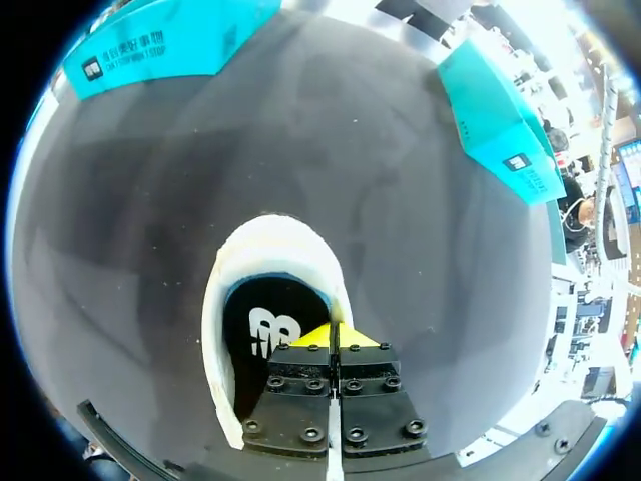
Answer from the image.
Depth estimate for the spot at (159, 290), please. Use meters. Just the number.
0.141
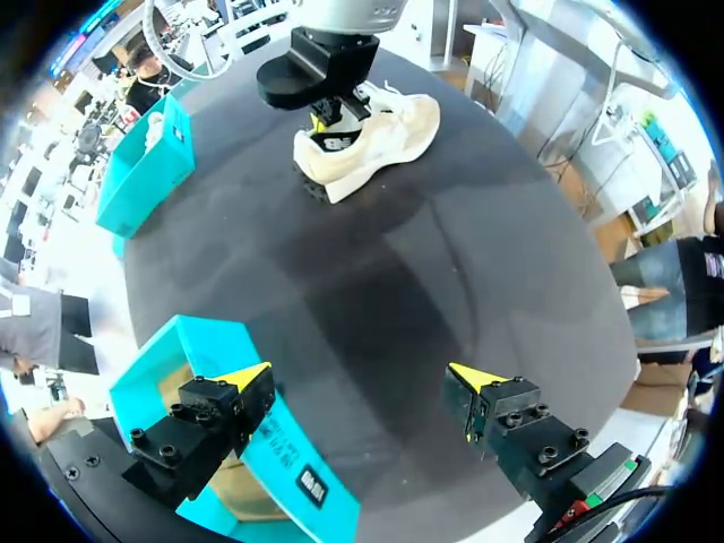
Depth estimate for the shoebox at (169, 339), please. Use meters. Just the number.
0.225
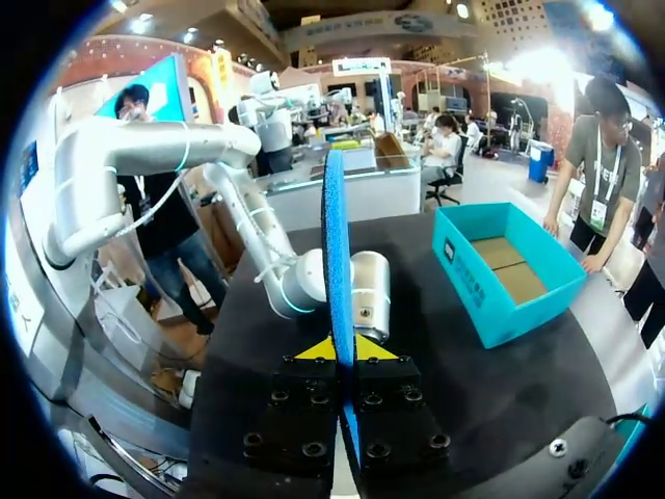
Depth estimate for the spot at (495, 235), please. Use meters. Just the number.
0.628
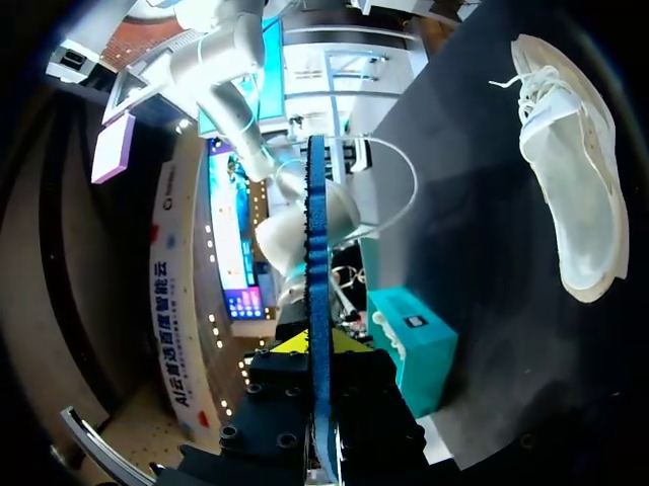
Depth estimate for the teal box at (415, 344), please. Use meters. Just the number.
0.392
